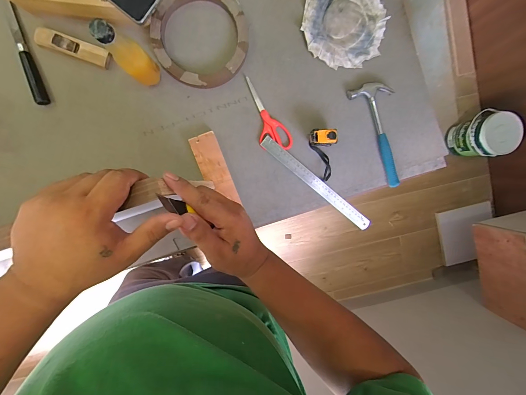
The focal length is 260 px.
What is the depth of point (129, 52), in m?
0.457
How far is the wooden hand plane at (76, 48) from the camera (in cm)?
55.5
